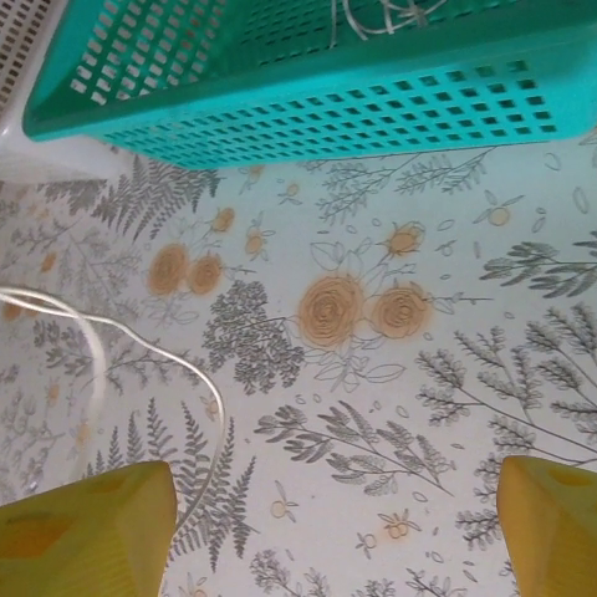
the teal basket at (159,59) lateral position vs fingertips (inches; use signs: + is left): +4.9
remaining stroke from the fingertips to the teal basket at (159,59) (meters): 0.327
